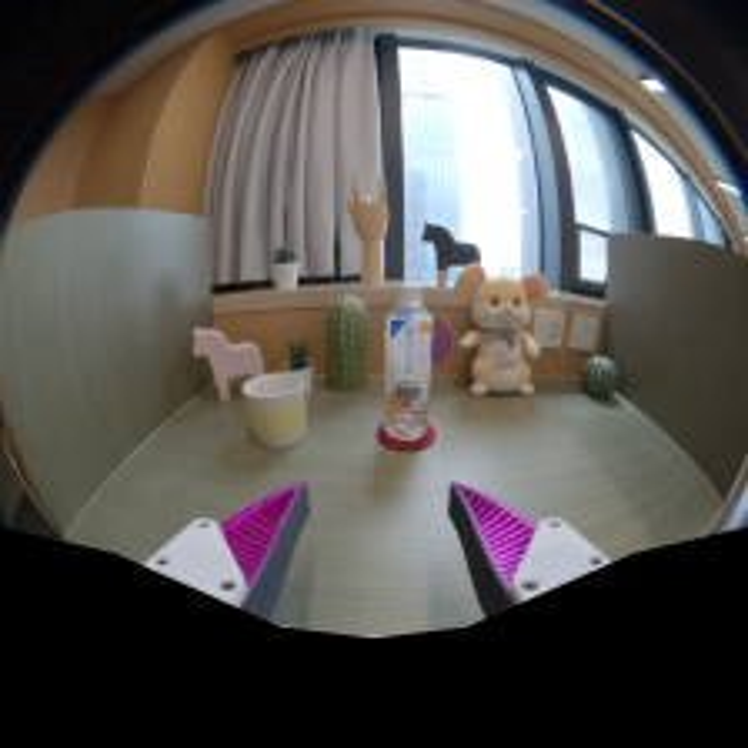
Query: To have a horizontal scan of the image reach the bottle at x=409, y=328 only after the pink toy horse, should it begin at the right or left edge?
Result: left
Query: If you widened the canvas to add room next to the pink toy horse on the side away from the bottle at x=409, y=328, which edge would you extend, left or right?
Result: left
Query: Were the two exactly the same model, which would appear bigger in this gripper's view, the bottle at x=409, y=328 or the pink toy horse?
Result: the bottle
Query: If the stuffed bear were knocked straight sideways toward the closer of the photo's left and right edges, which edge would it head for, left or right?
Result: right
